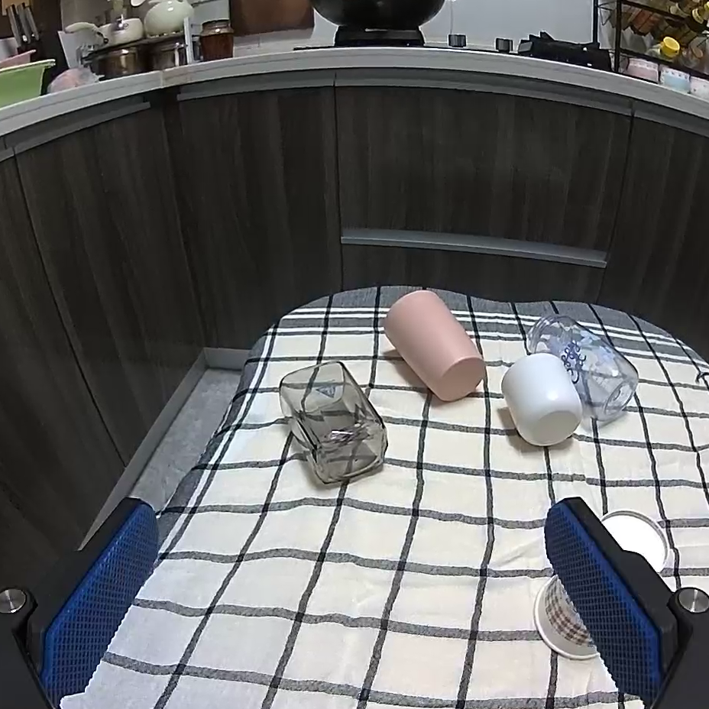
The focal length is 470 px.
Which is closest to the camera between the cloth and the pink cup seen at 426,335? Of the cloth and the pink cup seen at 426,335, the one in front from the camera's view is the cloth.
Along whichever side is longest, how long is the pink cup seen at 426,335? The estimate for the length of the pink cup seen at 426,335 is 12.2 cm.
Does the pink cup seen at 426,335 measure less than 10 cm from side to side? Yes.
